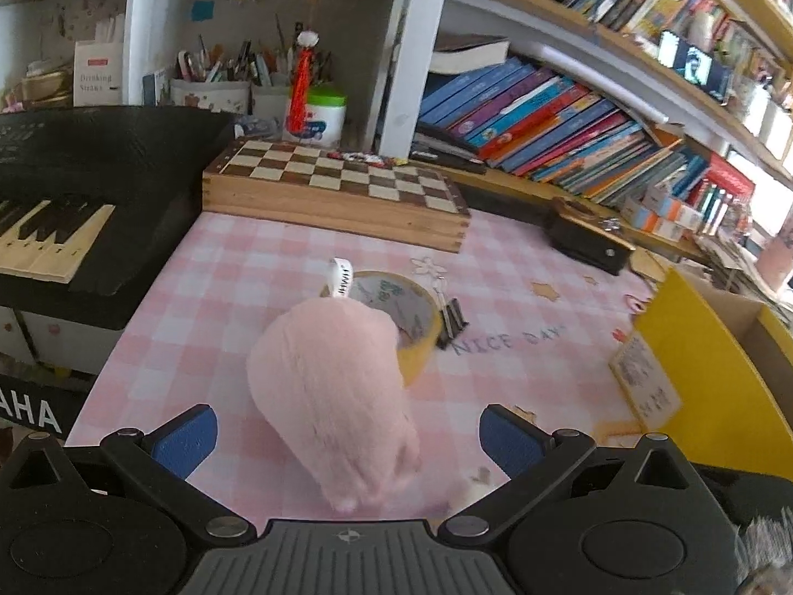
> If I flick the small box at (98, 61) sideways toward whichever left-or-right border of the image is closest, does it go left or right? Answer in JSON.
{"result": "left"}
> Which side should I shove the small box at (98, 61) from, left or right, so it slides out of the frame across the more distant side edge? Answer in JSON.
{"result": "left"}
